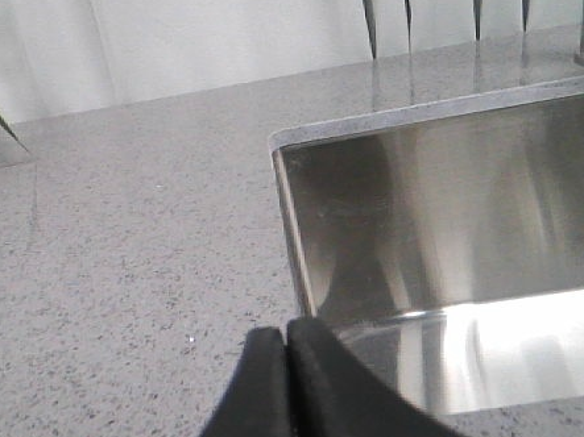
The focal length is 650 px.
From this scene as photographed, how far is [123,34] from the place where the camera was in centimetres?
65.7

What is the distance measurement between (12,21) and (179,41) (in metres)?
0.17

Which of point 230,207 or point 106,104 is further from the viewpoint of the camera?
point 106,104

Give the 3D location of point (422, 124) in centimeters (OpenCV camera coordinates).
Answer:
(10.5, -7.7, 54.2)

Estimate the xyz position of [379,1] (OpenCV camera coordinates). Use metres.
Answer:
(0.086, -0.218, 0.668)

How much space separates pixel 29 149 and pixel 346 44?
1.098ft

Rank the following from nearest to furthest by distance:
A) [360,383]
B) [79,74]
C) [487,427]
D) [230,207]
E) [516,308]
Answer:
1. [360,383]
2. [487,427]
3. [230,207]
4. [516,308]
5. [79,74]

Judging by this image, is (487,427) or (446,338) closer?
(487,427)

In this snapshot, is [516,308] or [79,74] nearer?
[516,308]

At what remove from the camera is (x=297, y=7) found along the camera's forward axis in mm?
664

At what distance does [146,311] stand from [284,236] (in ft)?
0.31

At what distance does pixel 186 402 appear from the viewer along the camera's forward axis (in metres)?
0.26

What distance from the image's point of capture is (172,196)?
44.9 centimetres

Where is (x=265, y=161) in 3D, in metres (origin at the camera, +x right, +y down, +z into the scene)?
(-0.020, -0.043, 0.484)

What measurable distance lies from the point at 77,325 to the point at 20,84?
439 mm

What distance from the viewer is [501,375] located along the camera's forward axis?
0.53m

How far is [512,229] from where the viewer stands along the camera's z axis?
58.7 cm

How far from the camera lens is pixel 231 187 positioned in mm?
448

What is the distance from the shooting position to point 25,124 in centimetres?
67.3

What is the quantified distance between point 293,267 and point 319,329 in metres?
0.23

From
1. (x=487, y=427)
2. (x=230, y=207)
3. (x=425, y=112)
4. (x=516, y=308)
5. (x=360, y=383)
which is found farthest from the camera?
(x=516, y=308)

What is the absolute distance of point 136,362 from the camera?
0.939 feet

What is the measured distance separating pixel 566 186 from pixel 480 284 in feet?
0.36
